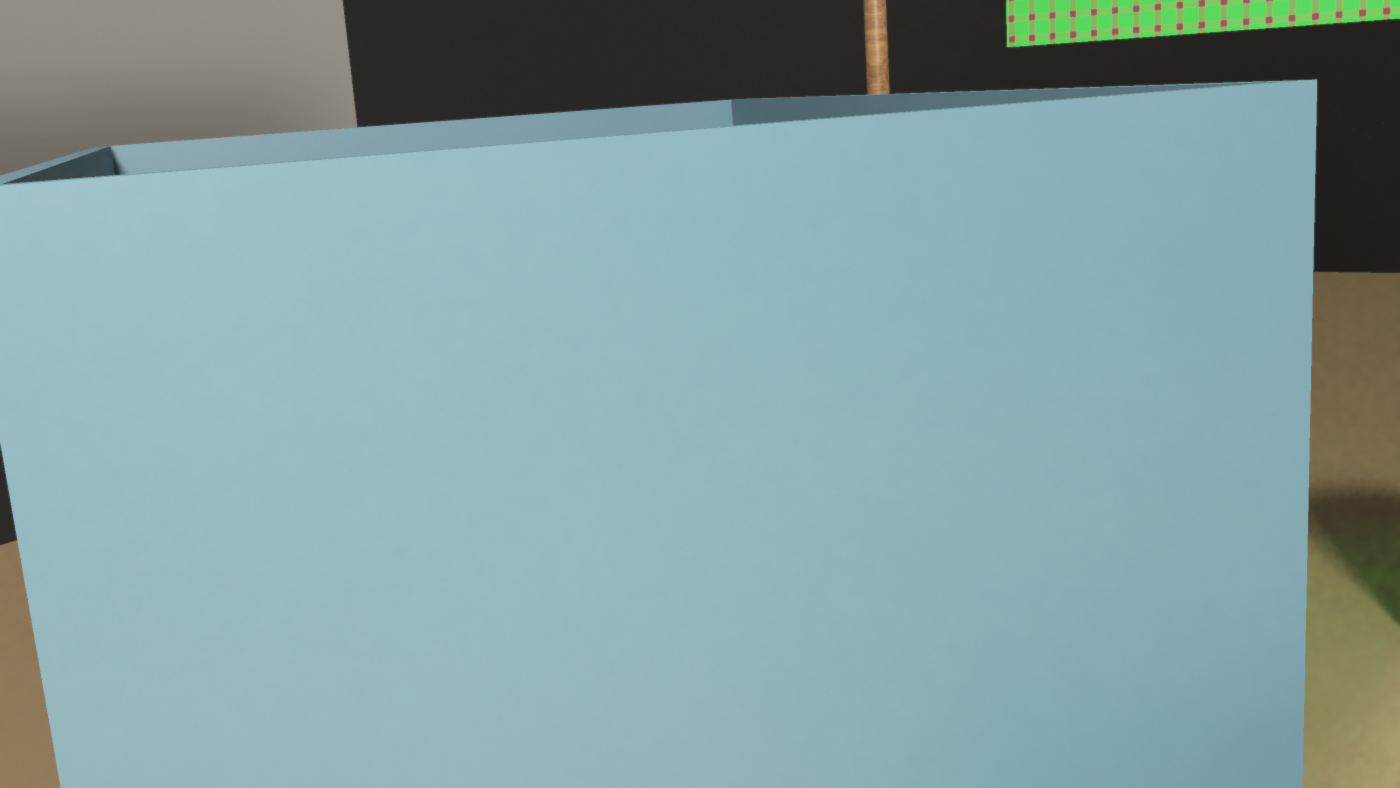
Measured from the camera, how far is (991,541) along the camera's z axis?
0.34 metres

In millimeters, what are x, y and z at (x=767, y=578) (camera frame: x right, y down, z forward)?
(15, 42, 327)

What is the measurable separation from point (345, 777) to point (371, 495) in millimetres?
61

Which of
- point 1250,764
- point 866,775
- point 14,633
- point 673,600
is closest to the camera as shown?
point 673,600

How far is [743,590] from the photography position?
325mm

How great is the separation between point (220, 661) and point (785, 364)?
0.435 feet

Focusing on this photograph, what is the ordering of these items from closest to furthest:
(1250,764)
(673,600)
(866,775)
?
1. (673,600)
2. (866,775)
3. (1250,764)

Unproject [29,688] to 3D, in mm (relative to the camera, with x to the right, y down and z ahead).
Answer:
(-282, 124, 610)

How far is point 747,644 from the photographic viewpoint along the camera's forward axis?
12.92 inches

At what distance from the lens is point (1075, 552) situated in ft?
1.16

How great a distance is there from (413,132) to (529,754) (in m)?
0.42

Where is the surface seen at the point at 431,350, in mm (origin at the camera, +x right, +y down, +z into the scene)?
(-54, -9, 293)

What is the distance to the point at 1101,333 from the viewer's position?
34.4cm

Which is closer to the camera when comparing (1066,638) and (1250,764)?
(1066,638)

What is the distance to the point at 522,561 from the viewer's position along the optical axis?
0.31 metres

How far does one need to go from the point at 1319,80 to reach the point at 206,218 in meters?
3.10

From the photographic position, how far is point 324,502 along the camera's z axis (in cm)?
29.1

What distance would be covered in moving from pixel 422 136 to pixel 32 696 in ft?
0.96

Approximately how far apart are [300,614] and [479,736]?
0.05 meters

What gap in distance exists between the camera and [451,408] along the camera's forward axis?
0.30m

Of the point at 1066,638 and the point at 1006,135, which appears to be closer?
the point at 1006,135

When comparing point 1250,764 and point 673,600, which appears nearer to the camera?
point 673,600

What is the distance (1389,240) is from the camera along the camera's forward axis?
116.37 inches
